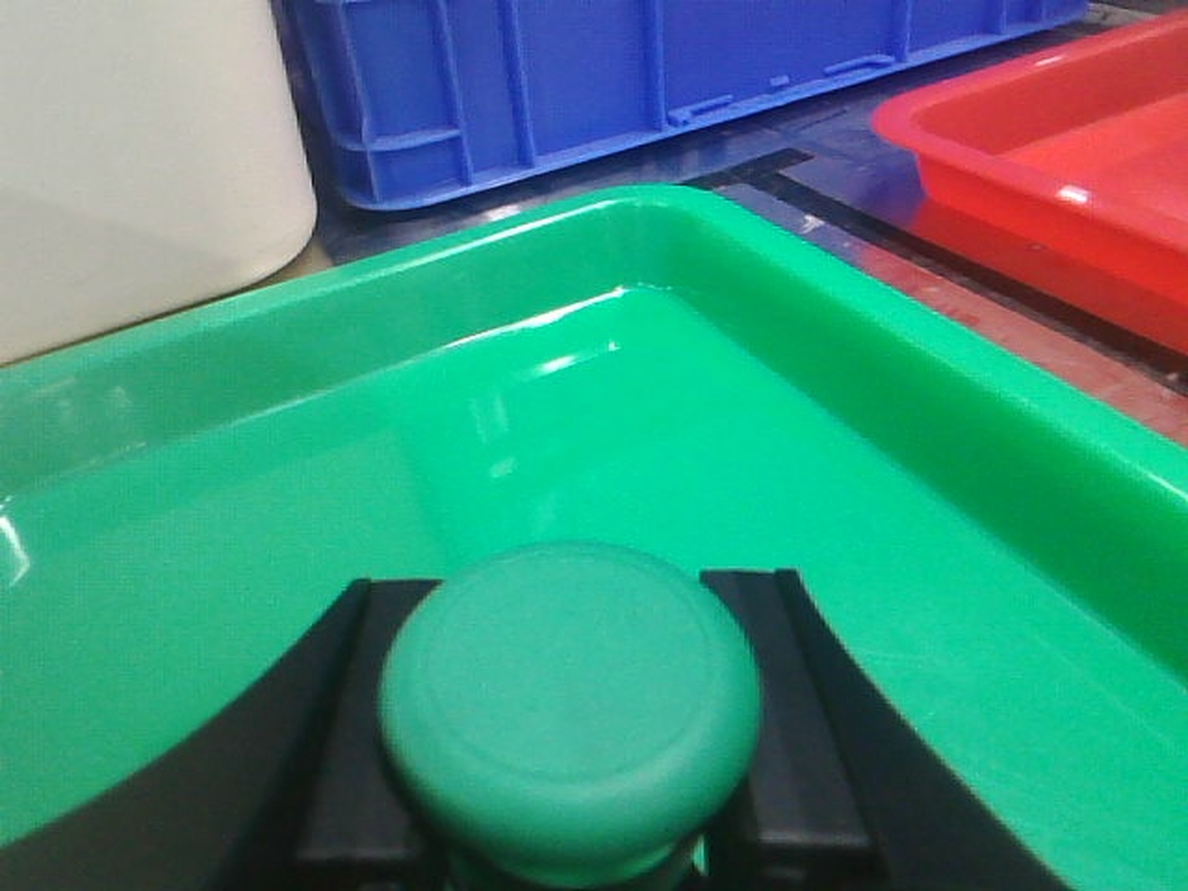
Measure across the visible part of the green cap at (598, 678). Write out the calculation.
Physical size ≈ 3.5 cm
Edges: (442, 825), (701, 583)
Size in the image = √((701 − 442)² + (825 − 583)²) = 354 px
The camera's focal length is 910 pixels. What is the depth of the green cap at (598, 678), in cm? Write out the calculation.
Depth = focal length × physical size / size in the image = 910 × 3.5 / 354 = 9.0 cm
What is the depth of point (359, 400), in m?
0.280
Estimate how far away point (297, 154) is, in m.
0.352
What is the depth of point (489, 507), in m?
0.235
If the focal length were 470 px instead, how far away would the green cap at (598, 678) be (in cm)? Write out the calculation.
Depth = focal length × physical size / size in the image = 470 × 3.5 / 354 = 4.6 cm
